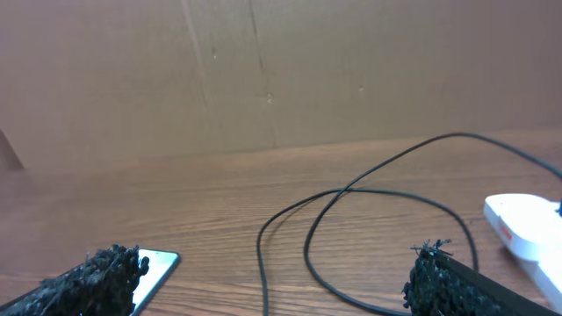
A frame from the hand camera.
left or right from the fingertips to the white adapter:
Right.
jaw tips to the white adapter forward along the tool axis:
6 in.
